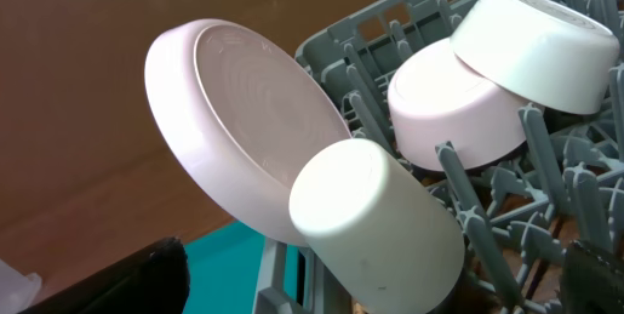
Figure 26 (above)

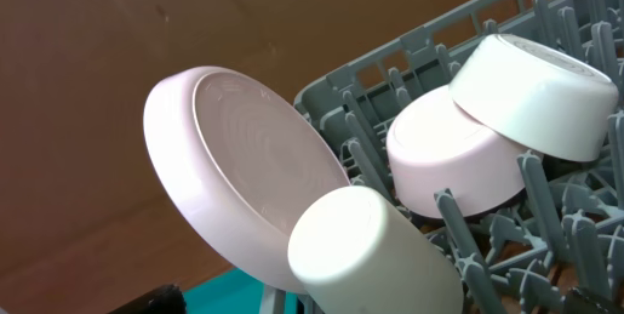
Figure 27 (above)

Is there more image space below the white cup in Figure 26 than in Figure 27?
yes

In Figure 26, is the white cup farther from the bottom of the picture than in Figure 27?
yes

